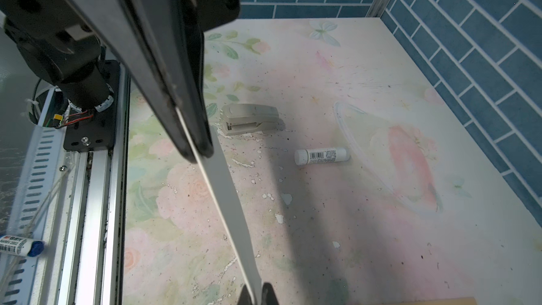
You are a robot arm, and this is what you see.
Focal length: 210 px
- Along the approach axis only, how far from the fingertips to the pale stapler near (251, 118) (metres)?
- 0.307 m
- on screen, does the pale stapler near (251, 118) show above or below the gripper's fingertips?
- above
